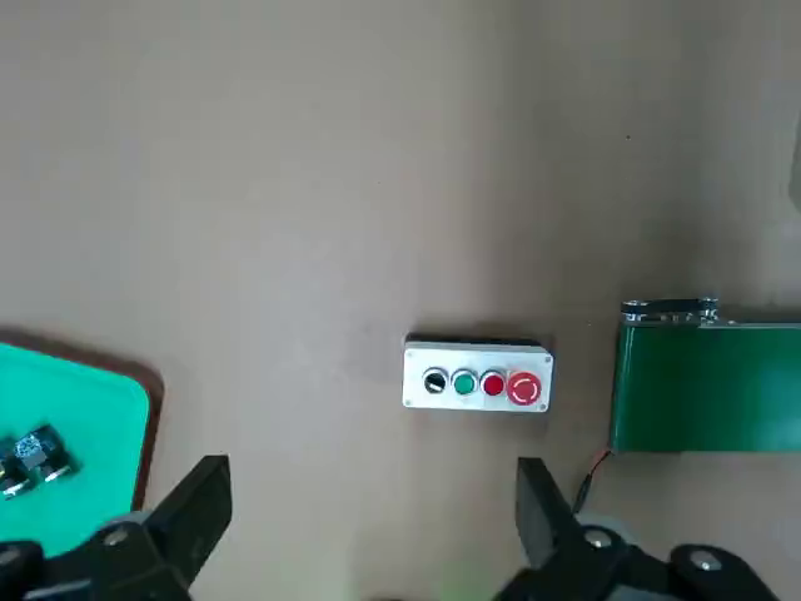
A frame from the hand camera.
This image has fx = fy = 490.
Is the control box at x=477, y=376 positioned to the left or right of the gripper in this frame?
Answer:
Should be right.
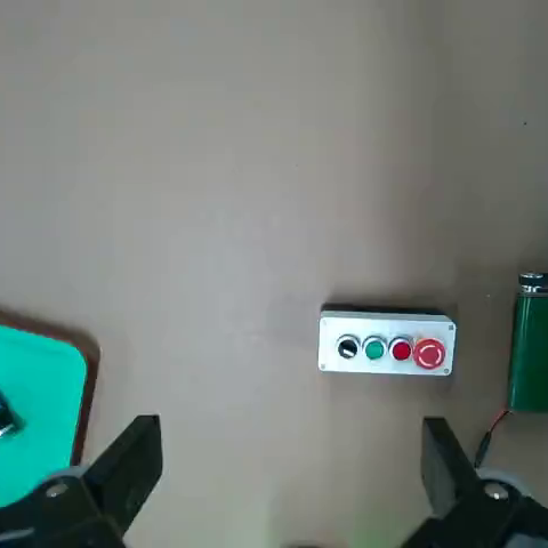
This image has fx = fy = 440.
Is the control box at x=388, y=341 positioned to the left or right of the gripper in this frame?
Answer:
Should be right.
